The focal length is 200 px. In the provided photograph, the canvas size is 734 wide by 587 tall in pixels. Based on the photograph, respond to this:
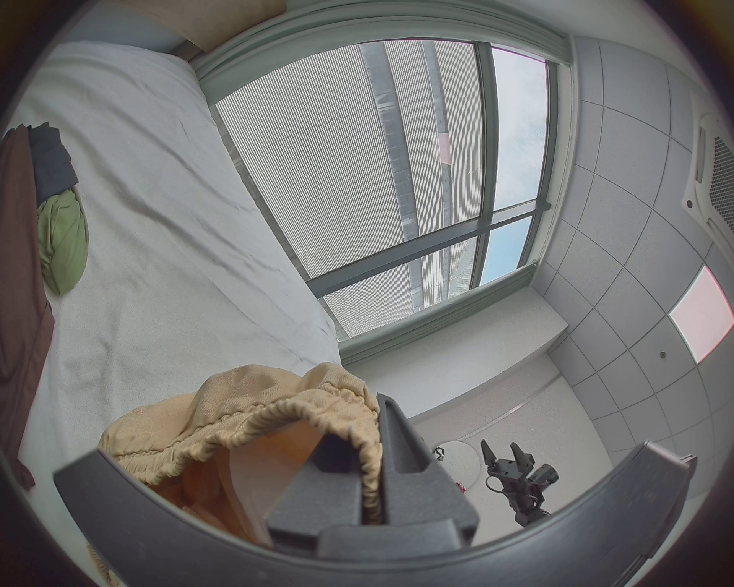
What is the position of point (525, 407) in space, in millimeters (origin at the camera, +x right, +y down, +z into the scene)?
(2138, 1533, 1982)

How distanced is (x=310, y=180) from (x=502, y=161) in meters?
1.545

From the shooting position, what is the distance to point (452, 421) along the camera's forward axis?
217.4cm

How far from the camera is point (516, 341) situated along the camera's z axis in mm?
1955

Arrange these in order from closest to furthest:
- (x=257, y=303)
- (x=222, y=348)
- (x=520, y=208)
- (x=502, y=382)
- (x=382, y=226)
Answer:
(x=222, y=348), (x=257, y=303), (x=382, y=226), (x=520, y=208), (x=502, y=382)

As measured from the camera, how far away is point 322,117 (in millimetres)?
830

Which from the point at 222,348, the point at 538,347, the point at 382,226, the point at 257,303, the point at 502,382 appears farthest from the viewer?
the point at 502,382

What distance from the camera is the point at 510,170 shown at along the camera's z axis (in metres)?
1.337

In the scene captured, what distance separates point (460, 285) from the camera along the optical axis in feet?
6.854

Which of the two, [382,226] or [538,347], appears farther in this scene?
[538,347]

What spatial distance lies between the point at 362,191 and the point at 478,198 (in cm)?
106.8

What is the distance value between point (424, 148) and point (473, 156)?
445 millimetres

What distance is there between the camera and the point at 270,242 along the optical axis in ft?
3.100

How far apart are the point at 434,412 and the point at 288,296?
205.2 centimetres

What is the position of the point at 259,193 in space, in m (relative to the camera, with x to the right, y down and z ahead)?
(-0.627, -0.584, 1.001)

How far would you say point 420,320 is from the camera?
1.998m

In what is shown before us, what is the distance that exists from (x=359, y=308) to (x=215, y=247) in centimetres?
139.6

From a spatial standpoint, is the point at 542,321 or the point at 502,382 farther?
the point at 502,382

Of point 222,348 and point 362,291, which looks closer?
point 222,348

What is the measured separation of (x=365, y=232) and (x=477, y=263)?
1.311 meters

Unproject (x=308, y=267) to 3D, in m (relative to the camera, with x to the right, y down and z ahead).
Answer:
(-0.444, -0.201, 1.479)

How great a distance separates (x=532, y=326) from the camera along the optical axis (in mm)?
2004

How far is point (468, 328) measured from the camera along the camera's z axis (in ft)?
7.273
